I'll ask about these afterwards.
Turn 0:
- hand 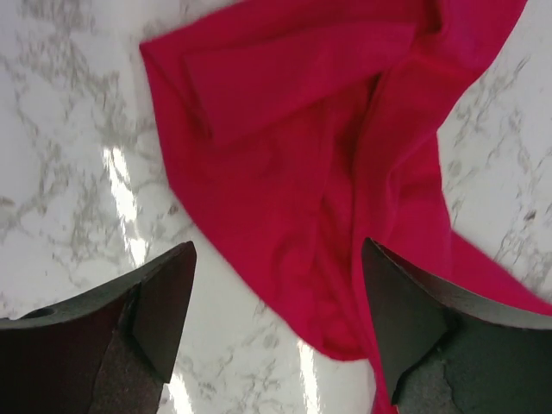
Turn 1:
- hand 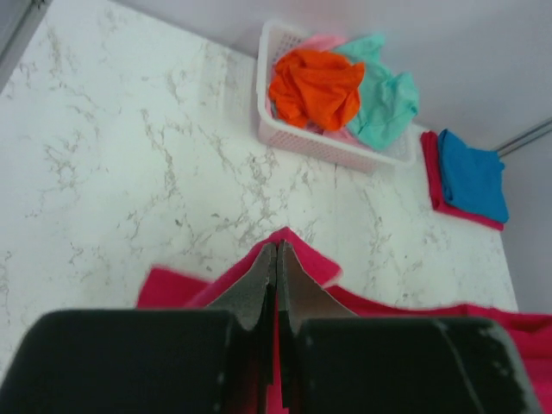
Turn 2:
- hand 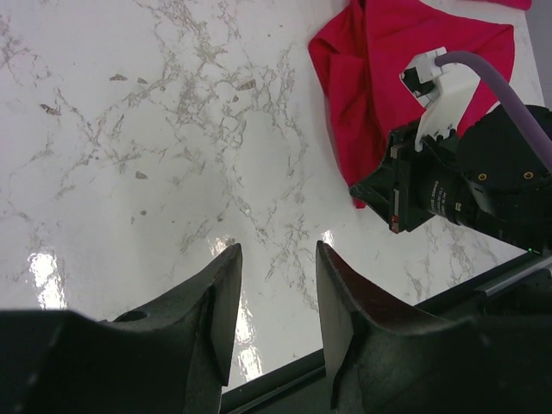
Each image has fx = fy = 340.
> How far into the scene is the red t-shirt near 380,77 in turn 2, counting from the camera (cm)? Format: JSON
{"value_cm": 43.5}
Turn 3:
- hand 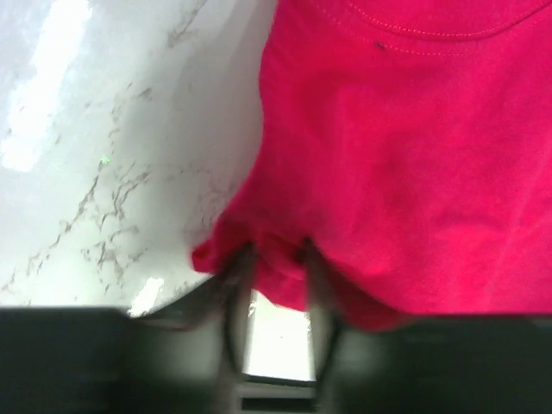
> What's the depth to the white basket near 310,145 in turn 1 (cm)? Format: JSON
{"value_cm": 65.2}
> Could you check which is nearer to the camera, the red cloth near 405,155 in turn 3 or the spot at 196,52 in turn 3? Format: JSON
{"value": "spot at 196,52 in turn 3"}
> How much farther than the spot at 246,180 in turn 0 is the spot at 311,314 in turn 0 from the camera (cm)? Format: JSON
{"value_cm": 4.0}
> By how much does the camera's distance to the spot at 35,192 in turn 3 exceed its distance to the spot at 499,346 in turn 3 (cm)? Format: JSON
{"value_cm": 8.1}
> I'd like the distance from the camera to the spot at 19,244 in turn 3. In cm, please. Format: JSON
{"value_cm": 11.9}
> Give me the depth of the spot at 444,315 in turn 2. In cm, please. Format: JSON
{"value_cm": 46.6}
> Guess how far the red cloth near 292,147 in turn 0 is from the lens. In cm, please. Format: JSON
{"value_cm": 20.7}
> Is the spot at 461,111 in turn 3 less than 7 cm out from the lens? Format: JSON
{"value": false}
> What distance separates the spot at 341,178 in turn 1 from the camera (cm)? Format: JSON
{"value_cm": 72.1}
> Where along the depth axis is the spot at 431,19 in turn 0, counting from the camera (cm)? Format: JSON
{"value_cm": 20.3}
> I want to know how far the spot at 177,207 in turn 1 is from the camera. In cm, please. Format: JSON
{"value_cm": 54.5}
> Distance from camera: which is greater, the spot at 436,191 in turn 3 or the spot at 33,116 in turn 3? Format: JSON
{"value": "spot at 436,191 in turn 3"}
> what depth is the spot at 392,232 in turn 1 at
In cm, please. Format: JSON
{"value_cm": 72.5}
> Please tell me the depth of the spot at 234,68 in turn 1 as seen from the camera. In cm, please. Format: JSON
{"value_cm": 71.2}
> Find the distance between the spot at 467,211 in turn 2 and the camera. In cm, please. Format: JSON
{"value_cm": 26.7}
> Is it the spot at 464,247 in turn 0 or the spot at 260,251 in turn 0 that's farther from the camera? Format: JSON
{"value": "spot at 464,247 in turn 0"}
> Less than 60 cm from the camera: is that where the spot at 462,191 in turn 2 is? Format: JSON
{"value": true}
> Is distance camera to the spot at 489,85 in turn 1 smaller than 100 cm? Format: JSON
{"value": true}
